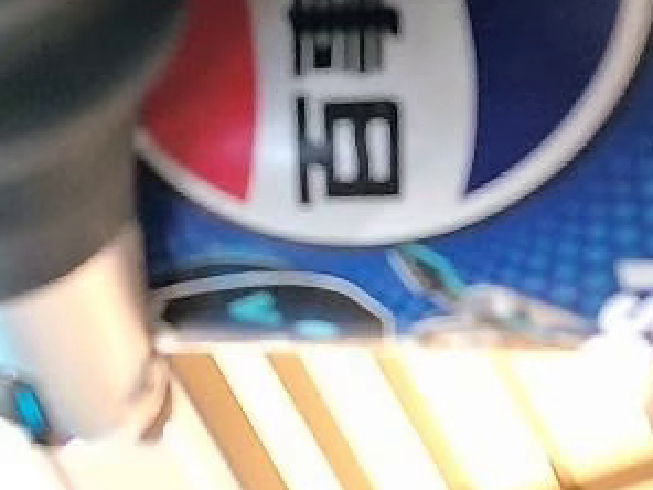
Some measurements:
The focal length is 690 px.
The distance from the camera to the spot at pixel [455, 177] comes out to 6.8 centimeters.
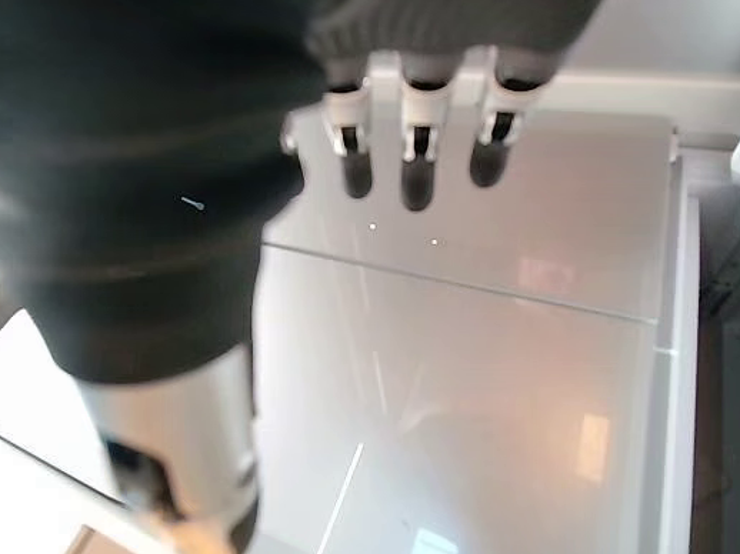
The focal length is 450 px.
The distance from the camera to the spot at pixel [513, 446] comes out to 49.1 centimeters.
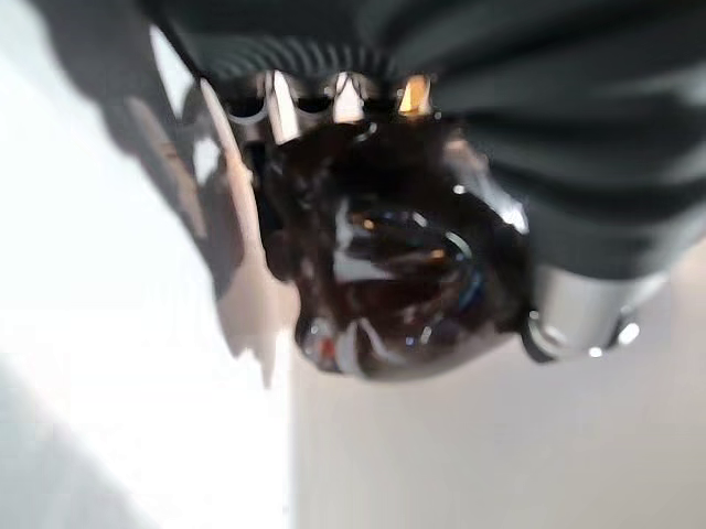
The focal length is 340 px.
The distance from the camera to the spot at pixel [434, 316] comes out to 8.9 centimeters.
